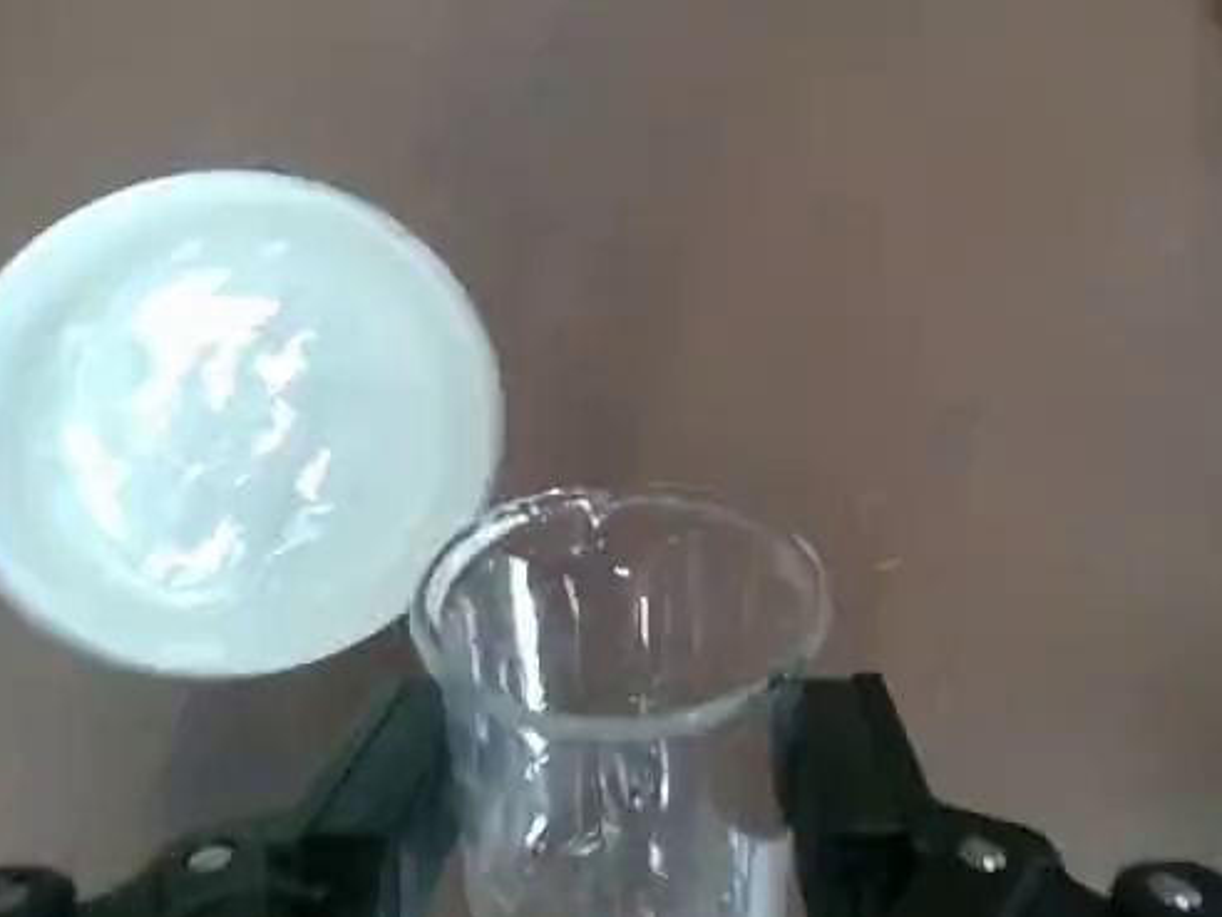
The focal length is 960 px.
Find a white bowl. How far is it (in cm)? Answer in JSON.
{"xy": [222, 393], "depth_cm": 25.0}
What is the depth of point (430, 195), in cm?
28.5
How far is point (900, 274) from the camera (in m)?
0.345
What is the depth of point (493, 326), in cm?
29.1
